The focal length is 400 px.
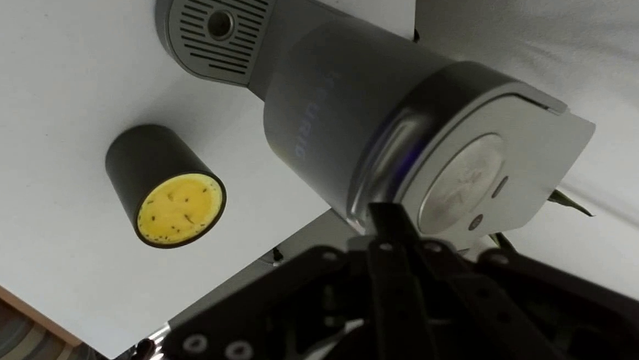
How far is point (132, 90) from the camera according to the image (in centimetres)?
40.1

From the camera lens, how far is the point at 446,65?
19.4 centimetres

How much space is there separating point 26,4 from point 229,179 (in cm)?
28.7

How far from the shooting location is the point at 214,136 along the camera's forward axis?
489 millimetres

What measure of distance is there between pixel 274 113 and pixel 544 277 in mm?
179

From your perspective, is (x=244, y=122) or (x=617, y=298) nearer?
(x=617, y=298)

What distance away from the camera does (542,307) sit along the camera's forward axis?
11.1 centimetres

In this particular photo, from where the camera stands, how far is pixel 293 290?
0.103 metres

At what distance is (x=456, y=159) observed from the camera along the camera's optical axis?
7.48 inches

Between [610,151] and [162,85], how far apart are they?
0.674 metres

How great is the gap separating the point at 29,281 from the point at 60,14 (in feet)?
0.968

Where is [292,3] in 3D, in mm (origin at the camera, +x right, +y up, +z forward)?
(-26, 171, 392)

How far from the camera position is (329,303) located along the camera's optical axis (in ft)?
0.394

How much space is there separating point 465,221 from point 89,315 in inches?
19.84

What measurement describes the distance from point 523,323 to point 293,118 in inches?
6.92

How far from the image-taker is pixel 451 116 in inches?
6.66

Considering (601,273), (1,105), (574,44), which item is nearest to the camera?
(1,105)

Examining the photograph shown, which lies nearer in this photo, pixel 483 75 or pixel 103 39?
pixel 483 75

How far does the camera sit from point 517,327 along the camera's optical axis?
8.4 centimetres

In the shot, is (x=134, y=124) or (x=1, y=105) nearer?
(x=1, y=105)

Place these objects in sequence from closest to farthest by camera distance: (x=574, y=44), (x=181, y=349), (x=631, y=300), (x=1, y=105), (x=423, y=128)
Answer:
(x=181, y=349), (x=631, y=300), (x=423, y=128), (x=1, y=105), (x=574, y=44)

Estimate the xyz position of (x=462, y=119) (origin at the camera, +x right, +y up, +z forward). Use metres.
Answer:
(0.061, 0.026, 0.173)

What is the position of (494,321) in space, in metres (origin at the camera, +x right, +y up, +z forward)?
(0.038, -0.030, 0.087)
